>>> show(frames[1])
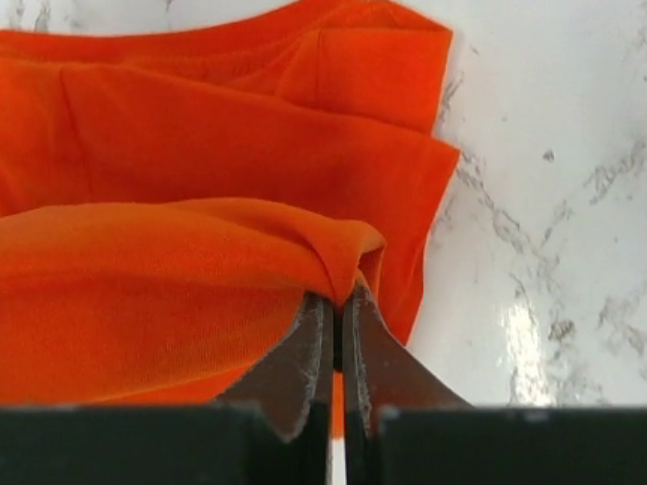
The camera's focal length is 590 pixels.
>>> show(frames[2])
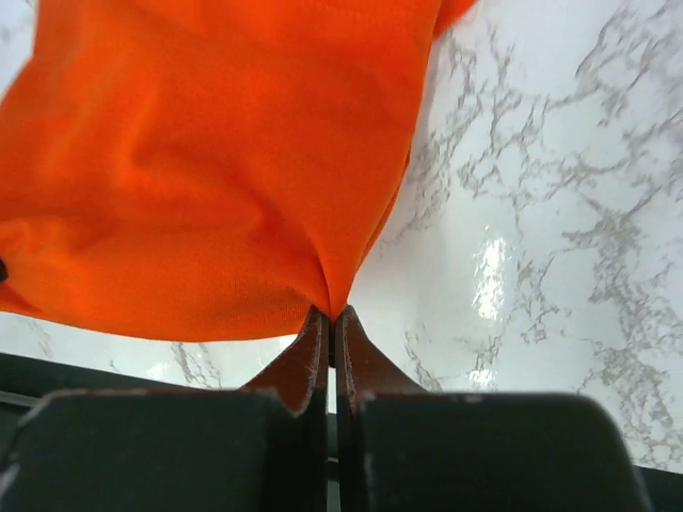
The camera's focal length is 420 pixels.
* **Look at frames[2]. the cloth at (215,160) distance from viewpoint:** 173 millimeters
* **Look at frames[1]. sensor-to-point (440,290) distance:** 280 millimeters
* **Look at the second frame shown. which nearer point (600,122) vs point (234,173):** Point (234,173)
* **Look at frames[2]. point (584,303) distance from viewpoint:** 206 millimeters
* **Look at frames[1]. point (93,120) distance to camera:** 286 millimeters
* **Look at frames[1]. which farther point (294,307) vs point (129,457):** Point (294,307)
